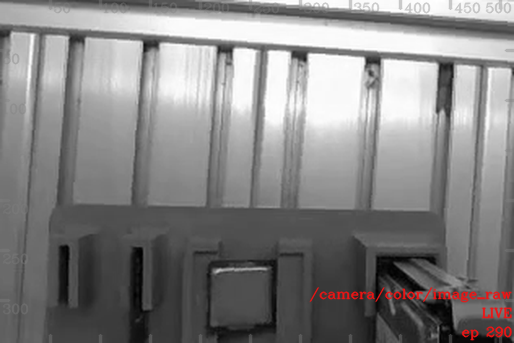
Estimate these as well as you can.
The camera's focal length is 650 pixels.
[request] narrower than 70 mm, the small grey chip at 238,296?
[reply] Yes.
